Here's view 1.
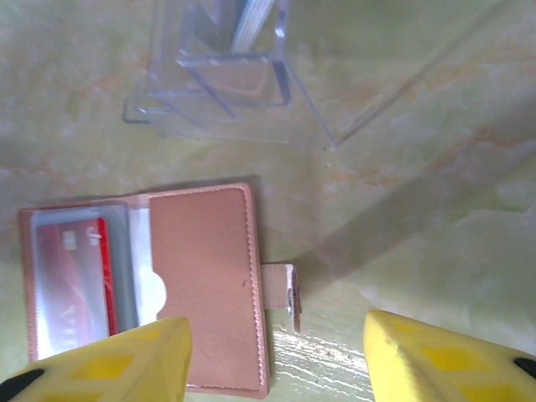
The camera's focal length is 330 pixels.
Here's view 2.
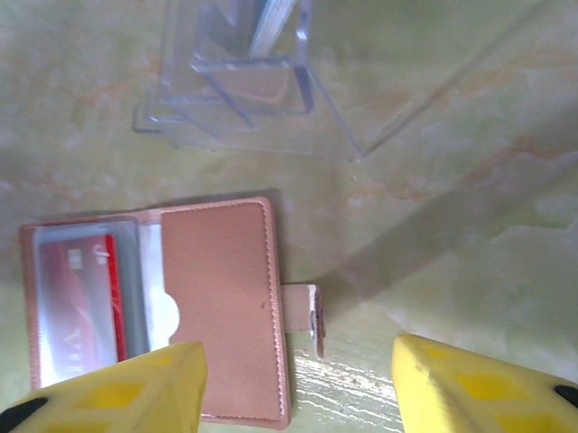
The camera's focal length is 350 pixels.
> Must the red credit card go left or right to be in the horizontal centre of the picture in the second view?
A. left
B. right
B
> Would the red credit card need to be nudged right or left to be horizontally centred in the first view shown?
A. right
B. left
A
